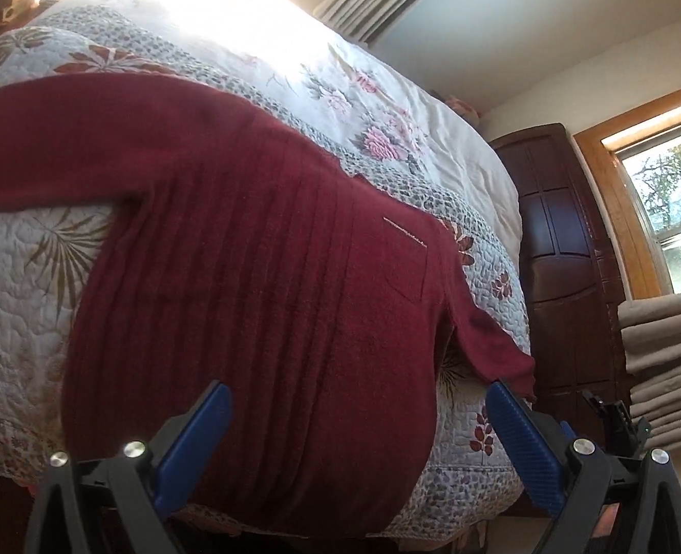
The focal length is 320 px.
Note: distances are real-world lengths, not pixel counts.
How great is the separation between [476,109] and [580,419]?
196.1cm

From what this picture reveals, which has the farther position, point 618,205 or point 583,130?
point 583,130

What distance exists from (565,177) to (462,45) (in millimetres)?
996

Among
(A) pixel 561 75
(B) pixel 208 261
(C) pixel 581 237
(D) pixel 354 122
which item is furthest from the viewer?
(A) pixel 561 75

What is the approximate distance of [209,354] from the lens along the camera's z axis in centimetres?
24.4

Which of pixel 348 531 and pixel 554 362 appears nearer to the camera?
pixel 348 531

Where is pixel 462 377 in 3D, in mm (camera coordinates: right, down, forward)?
(245, 202, 579)

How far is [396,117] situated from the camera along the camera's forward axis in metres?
0.976

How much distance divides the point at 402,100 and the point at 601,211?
98.1 cm

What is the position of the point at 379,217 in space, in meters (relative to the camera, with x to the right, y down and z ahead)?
(0.052, -0.082, 0.426)

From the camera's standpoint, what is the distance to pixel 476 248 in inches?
25.26

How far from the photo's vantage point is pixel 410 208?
0.511 metres

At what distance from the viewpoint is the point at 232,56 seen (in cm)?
67.8

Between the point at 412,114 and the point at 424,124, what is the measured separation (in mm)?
69

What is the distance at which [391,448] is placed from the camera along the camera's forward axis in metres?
0.353

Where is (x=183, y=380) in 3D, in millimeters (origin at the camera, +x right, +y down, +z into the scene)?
(-131, 83, 228)

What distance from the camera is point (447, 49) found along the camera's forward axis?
56.51 inches

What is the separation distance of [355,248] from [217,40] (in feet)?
2.643

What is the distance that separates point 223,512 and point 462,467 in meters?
0.443

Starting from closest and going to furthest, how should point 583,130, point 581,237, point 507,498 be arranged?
point 507,498
point 581,237
point 583,130

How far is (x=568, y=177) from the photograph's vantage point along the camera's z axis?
1.147 metres

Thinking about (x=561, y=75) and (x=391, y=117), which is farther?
(x=561, y=75)

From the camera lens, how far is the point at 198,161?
0.942 ft
